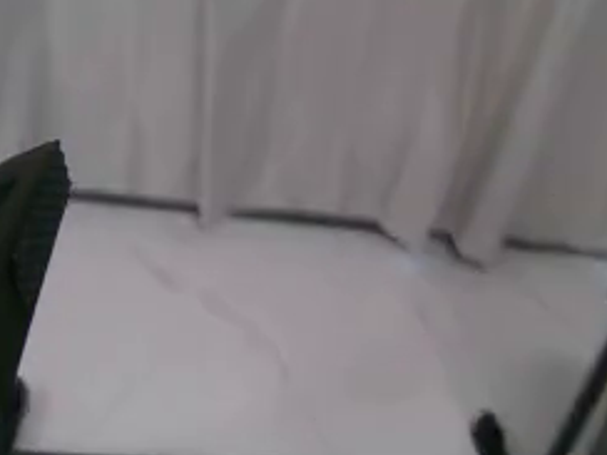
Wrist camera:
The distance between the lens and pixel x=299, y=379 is 1.33 metres.
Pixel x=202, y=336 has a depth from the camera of 1.36 metres.
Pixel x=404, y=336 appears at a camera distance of 1.46 metres.
